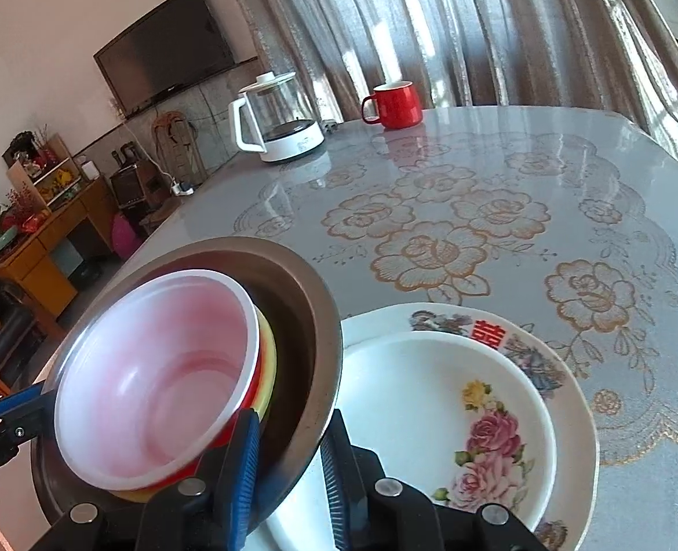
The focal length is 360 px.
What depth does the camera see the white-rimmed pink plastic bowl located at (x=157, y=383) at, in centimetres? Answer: approximately 17.8 cm
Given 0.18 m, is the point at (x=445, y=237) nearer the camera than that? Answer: no
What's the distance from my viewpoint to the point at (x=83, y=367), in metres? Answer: approximately 0.149 m
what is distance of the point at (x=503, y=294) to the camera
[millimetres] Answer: approximately 271 mm
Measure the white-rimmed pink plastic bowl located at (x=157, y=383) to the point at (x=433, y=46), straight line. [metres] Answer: approximately 1.792 m
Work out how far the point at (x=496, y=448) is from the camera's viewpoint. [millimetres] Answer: approximately 160 mm
